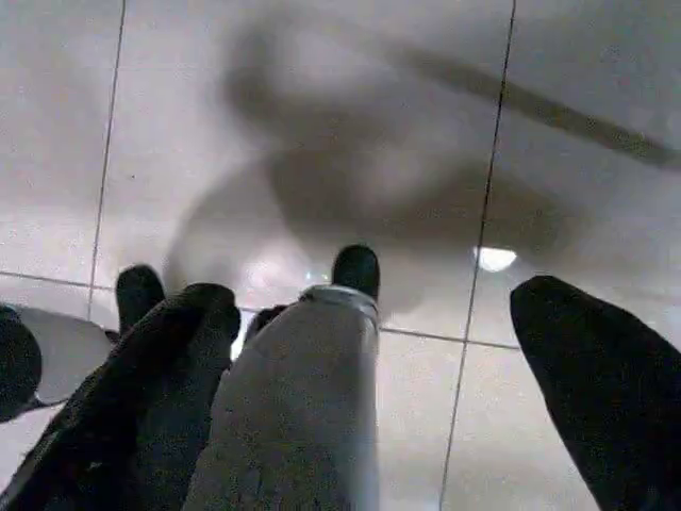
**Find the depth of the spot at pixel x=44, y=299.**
47.6 cm

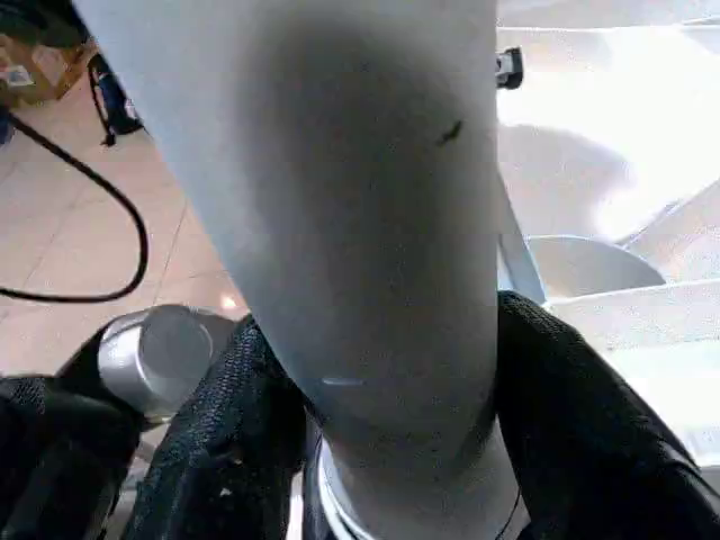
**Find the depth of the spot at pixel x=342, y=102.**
5.0 cm

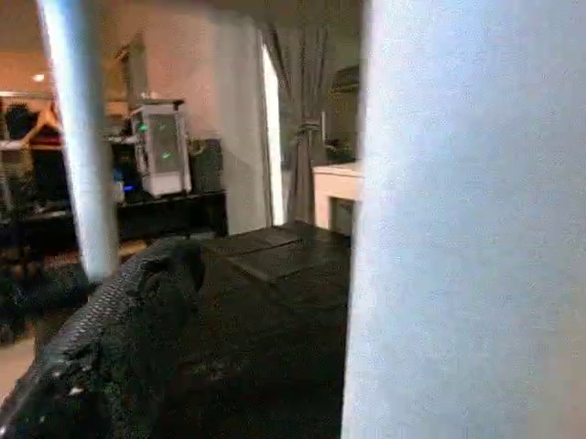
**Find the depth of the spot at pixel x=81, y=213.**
35.0 cm

